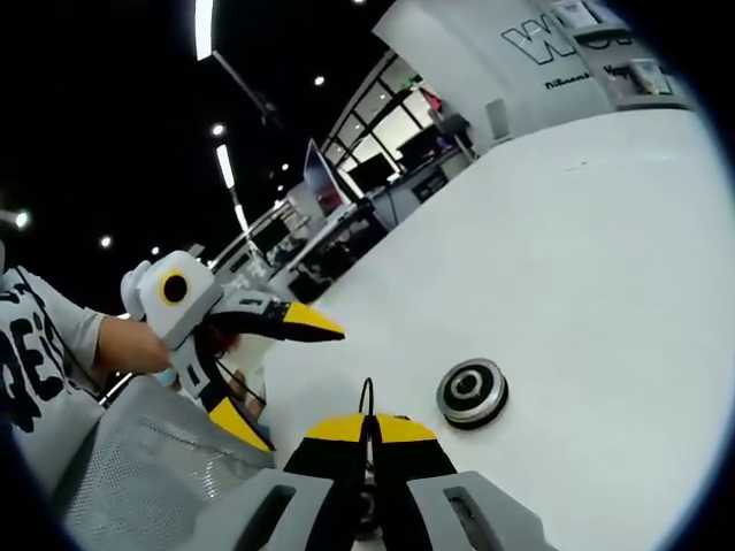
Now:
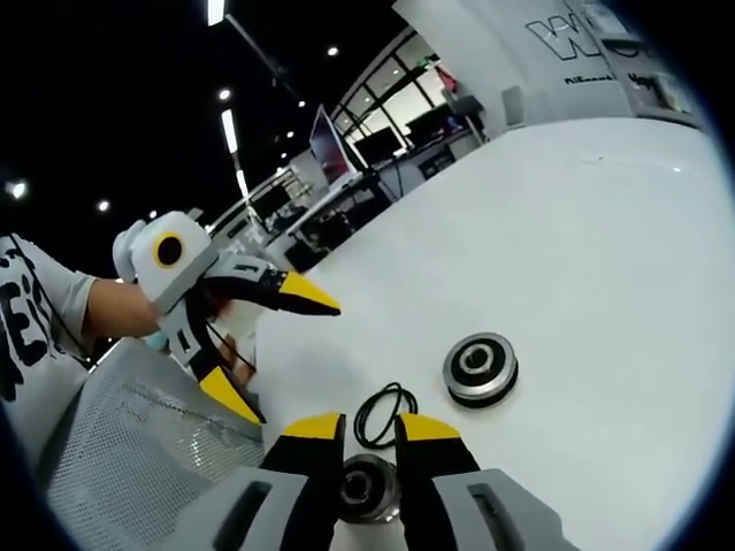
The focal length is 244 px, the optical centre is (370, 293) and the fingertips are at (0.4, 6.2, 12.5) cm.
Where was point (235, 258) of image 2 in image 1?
[239, 293]
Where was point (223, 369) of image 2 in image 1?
[232, 401]
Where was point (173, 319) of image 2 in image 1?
[182, 354]
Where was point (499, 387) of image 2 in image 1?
[489, 408]
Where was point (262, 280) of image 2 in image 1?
[267, 312]
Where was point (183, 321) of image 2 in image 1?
[192, 356]
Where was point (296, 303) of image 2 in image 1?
[301, 331]
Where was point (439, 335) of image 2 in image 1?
[435, 363]
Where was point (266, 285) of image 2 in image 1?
[270, 317]
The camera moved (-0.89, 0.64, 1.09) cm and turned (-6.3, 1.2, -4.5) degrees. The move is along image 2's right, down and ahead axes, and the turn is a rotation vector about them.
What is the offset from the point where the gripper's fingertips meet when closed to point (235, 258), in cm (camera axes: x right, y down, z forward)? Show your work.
Match in image 1: (239, 293)
Lens distortion: too large to triangulate
Depth by eye ≈ 19.4 cm
Right of the camera ≈ -12.2 cm
Down from the camera ≈ -3.2 cm
From the fingertips = (right, down, depth) − fingertips = (-12.2, -3.2, 19.4) − (0.4, 6.2, 12.5) = (-12.6, -9.4, 6.9) cm
Between the fingers? no
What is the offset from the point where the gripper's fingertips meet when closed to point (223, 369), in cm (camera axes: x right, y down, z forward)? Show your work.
Match in image 1: (232, 401)
Lens distortion: too large to triangulate
Depth by eye ≈ 13.1 cm
Right of the camera ≈ -9.4 cm
Down from the camera ≈ 4.9 cm
From the fingertips = (right, down, depth) − fingertips = (-9.4, 4.9, 13.1) − (0.4, 6.2, 12.5) = (-9.8, -1.3, 0.6) cm
Between the fingers? no
